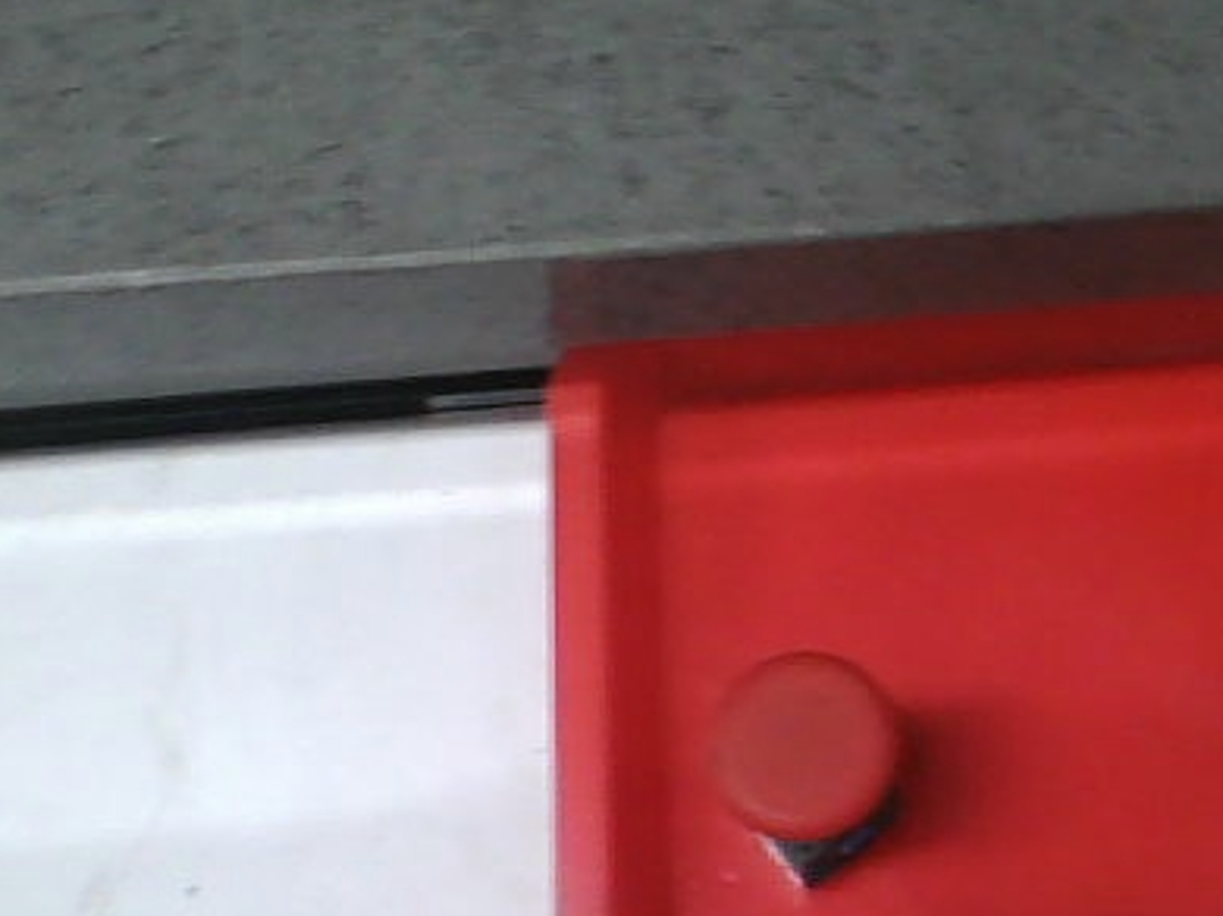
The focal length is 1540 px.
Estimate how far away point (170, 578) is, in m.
0.404
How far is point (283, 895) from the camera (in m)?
0.380
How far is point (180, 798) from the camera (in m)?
0.388
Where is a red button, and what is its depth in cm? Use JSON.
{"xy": [810, 738], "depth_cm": 30.1}
